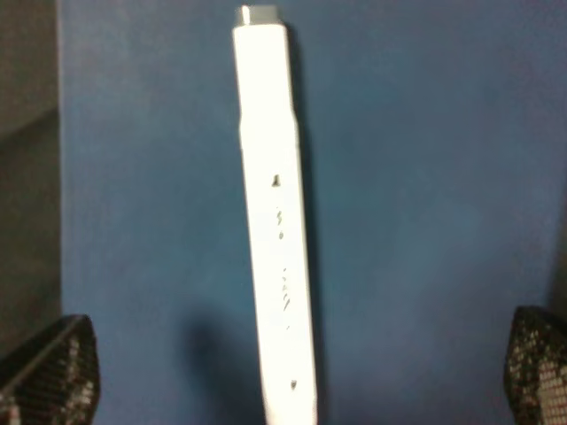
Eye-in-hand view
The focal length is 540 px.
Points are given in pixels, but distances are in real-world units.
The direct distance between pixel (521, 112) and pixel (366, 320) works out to eighty-seven millimetres.
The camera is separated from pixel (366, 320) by one hundred eighty-nine millimetres.
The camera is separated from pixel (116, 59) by one hundred sixty-five millimetres.
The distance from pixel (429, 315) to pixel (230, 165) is eighty-eight millimetres.
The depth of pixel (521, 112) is one hundred eighty-one millimetres.
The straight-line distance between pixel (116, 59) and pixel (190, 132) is thirty-one millimetres.
